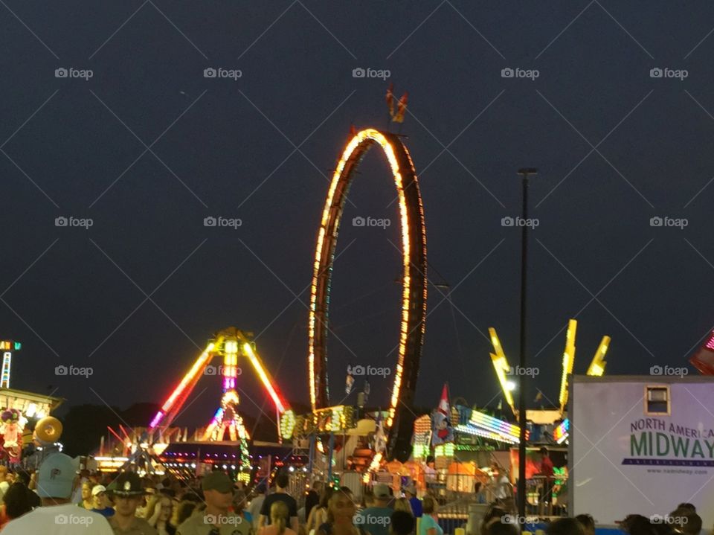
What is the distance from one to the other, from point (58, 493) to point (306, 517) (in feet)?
41.2

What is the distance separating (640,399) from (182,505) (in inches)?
216

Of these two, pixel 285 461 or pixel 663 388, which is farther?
pixel 285 461

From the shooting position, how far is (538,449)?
29.9m

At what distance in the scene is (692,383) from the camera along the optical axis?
12.7 metres

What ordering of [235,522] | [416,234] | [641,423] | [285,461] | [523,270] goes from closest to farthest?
[235,522] → [641,423] → [523,270] → [416,234] → [285,461]

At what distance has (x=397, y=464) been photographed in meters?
39.5

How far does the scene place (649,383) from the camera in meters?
12.8

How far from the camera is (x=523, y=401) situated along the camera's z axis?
2459cm

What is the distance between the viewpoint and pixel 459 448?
43844mm

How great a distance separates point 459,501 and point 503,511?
10.5m

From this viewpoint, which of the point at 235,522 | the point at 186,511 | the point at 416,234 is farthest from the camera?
the point at 416,234

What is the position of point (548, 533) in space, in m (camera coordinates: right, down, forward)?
(1.05, 1.47, 6.14)

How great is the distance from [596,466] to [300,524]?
4221 mm

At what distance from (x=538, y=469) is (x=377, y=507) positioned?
2000cm

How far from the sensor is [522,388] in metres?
24.2

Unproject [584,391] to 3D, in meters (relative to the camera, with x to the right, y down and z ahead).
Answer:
(2.64, 1.43, 12.93)

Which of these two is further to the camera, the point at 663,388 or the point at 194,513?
the point at 663,388

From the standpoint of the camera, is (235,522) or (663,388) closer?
(235,522)

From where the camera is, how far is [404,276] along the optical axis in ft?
140

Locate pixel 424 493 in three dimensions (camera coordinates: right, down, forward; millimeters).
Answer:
(1447, 4862, 23984)

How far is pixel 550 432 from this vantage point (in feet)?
131

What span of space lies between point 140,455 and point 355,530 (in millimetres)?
37313
